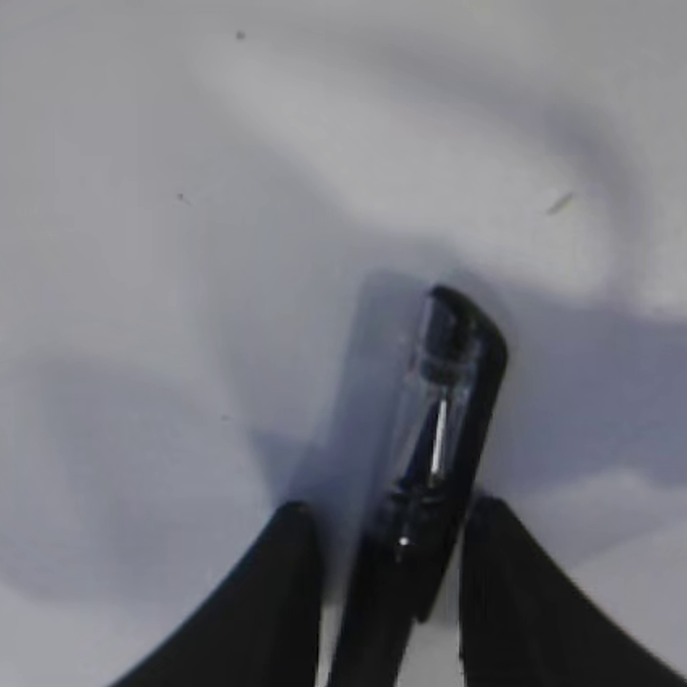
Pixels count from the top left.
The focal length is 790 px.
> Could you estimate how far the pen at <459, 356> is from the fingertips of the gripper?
Around 1.3 inches, I'd say.
